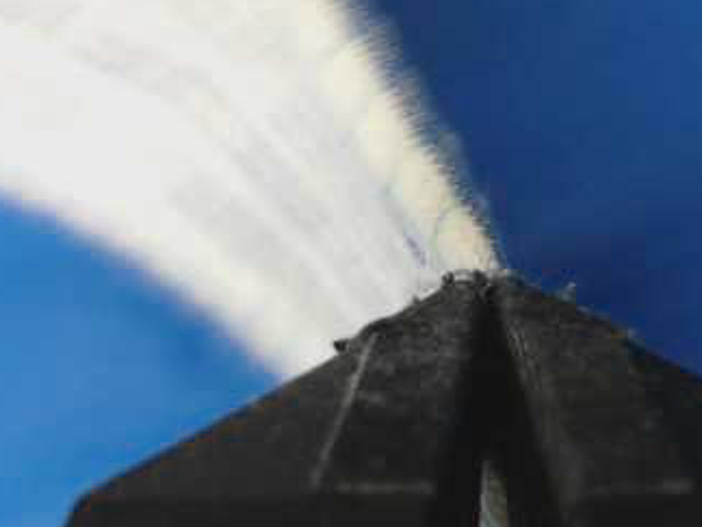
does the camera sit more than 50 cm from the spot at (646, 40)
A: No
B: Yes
A
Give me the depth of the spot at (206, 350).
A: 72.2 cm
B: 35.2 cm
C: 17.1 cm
B
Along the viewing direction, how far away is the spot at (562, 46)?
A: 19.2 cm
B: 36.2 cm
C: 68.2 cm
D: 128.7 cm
B
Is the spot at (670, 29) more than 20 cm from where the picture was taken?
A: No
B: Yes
B
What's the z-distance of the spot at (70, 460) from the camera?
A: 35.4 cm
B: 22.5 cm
A
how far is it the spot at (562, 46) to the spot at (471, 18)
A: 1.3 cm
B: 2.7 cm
B
